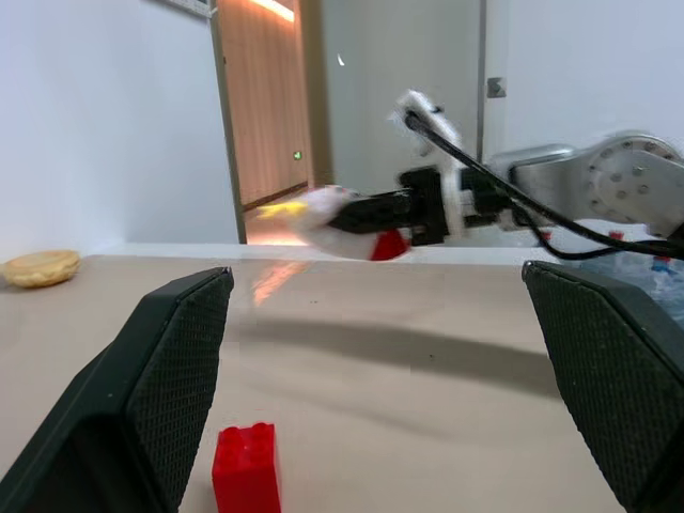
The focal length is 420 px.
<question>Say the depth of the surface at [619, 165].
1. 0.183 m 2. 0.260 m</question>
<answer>2.</answer>
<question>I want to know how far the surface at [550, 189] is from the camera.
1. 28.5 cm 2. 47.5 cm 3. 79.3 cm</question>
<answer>1.</answer>
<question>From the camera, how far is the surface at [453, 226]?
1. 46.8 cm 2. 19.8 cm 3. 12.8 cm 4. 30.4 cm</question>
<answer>4.</answer>
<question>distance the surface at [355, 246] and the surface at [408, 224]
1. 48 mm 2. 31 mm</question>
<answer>1.</answer>
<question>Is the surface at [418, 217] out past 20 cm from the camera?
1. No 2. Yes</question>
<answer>2.</answer>
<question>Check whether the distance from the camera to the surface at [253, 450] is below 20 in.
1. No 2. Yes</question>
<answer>2.</answer>
